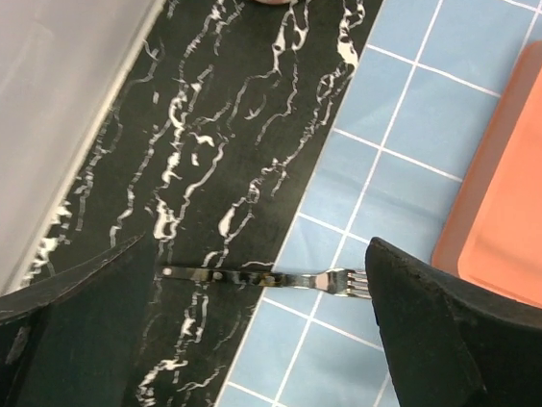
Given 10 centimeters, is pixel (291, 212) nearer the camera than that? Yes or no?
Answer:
no
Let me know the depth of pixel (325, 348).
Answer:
33.6 centimeters
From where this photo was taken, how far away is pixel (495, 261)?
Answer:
31.9 centimeters
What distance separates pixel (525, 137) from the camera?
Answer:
32.0 centimeters
